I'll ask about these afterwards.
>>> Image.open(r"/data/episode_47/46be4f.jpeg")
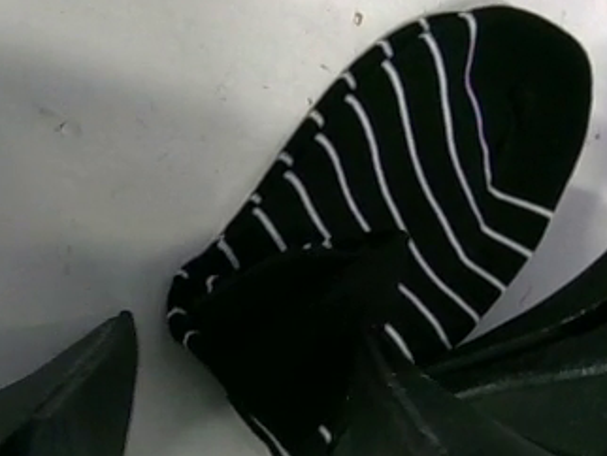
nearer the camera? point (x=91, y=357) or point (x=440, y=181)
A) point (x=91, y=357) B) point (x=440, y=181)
A
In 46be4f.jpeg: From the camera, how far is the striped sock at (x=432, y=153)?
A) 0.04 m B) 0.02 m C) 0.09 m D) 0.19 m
D
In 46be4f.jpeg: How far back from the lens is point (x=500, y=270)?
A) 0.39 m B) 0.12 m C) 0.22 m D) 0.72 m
C
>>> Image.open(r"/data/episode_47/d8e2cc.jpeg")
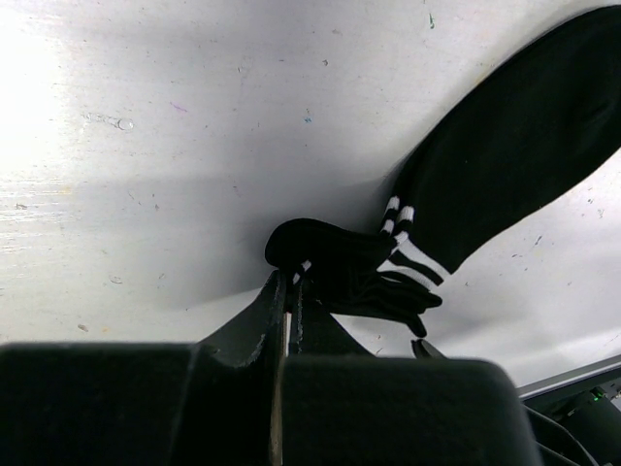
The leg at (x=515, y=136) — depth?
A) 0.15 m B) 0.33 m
A
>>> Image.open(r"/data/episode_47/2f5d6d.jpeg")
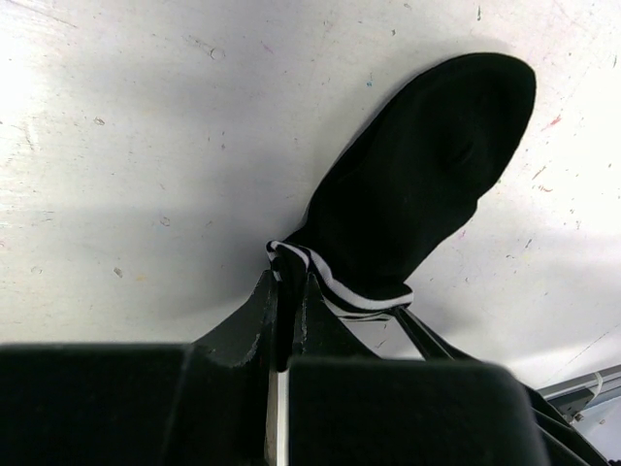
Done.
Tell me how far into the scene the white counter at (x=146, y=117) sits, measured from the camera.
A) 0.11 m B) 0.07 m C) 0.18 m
A
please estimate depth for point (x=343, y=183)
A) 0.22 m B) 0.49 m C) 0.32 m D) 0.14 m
D
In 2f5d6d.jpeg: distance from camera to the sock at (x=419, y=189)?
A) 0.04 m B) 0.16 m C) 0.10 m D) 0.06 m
B
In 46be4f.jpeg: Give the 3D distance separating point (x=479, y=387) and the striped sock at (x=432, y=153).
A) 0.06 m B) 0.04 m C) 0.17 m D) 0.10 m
A
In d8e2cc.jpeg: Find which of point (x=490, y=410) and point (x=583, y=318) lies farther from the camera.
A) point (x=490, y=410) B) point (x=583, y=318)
B
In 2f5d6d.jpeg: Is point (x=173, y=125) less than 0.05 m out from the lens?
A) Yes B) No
B
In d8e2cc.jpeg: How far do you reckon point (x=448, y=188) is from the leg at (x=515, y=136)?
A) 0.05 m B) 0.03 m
B
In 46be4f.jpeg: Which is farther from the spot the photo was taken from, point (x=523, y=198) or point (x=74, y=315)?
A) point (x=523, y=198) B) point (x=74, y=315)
A
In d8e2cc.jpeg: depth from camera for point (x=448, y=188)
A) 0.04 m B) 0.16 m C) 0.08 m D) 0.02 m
B
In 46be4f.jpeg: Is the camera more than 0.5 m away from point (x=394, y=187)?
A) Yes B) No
B
